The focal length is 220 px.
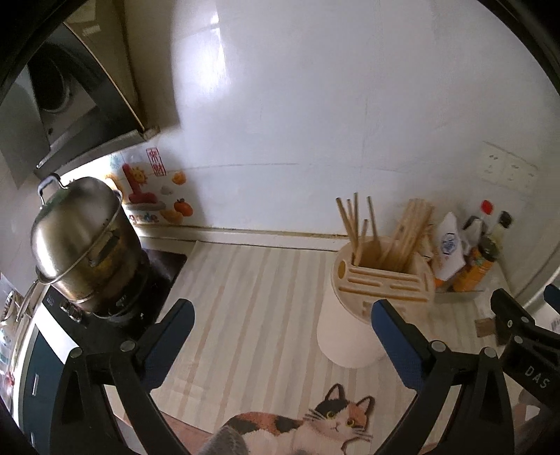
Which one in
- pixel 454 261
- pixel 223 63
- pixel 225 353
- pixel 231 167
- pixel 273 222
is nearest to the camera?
pixel 223 63

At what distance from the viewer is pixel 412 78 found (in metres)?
0.22

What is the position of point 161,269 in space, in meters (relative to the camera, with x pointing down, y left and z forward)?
(0.089, 0.339, 0.537)

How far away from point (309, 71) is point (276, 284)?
437 mm

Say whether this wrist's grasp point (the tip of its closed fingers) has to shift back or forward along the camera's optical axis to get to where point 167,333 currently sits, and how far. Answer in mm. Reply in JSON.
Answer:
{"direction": "back", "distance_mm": 52}

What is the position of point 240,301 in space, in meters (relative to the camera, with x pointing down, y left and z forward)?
(0.142, 0.091, 0.459)

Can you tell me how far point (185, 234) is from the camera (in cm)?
60.4

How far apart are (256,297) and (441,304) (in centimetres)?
44.4

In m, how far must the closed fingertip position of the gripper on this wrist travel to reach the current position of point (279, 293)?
0.35

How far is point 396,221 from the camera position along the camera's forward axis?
443 mm

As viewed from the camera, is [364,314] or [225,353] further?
[225,353]

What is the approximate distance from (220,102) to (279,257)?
0.39m

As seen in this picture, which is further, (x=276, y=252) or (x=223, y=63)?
(x=276, y=252)

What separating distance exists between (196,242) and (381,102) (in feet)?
1.92

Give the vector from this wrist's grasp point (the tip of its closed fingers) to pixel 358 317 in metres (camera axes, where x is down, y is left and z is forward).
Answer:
(0.051, -0.085, 0.080)

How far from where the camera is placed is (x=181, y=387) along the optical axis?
0.32 m

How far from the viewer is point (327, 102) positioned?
29.8cm

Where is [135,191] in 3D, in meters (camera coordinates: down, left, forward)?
(-0.142, 0.439, 0.524)

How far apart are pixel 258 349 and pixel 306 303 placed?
0.14 metres

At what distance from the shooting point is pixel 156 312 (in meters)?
0.44

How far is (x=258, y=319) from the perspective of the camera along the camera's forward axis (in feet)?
1.40

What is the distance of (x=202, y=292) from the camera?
0.48 metres

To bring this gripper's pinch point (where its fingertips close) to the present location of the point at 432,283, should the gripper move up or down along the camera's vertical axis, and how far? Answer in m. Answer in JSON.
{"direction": "down", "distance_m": 0.024}

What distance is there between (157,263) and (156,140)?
348 mm

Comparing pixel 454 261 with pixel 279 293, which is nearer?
pixel 454 261

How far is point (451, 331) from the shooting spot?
0.33 metres

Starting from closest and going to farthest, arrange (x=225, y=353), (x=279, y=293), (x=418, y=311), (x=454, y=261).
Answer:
(x=418, y=311) → (x=454, y=261) → (x=225, y=353) → (x=279, y=293)
